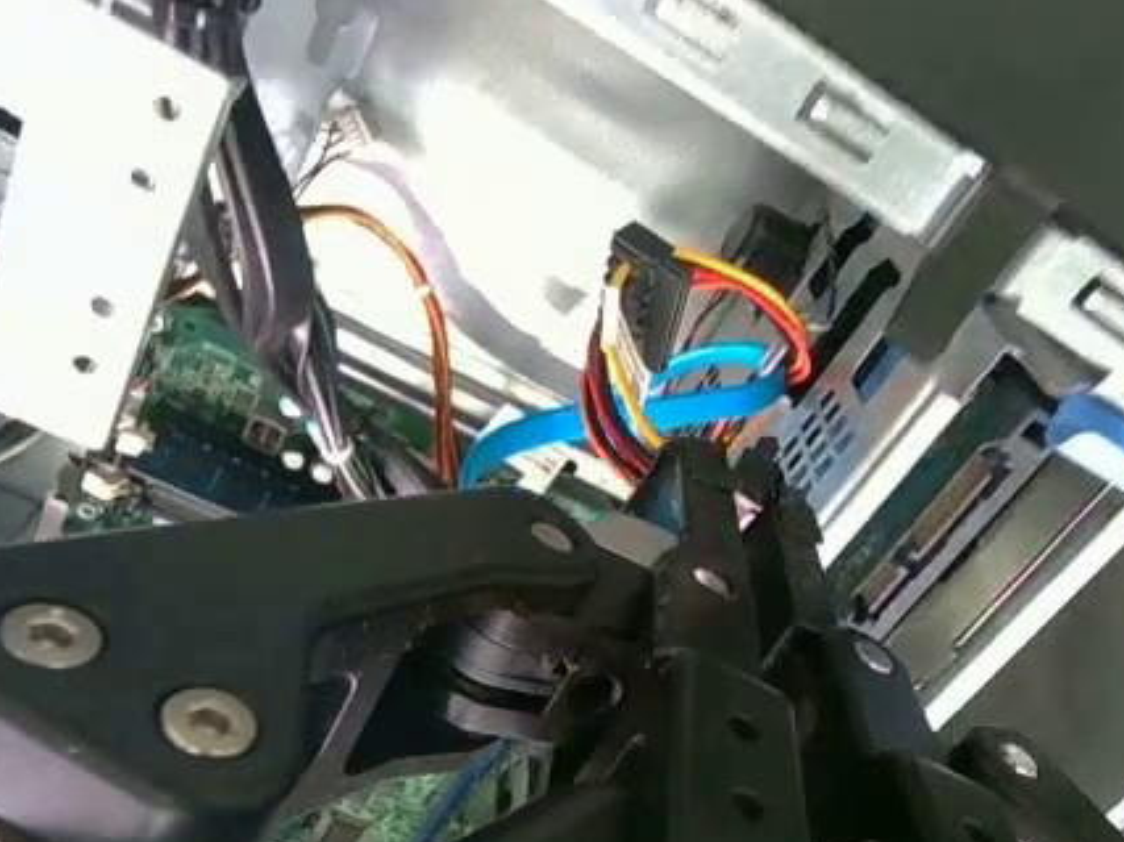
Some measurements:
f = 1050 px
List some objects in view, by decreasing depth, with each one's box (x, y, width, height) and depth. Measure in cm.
green circuit board: [61, 495, 94, 44]; 32.7 cm
green circuit board: [140, 305, 294, 150]; 30.3 cm
blue flat cable: [461, 342, 326, 145]; 21.8 cm
black power connector: [613, 224, 79, 147]; 18.9 cm
green circuit board: [827, 374, 213, 226]; 17.5 cm

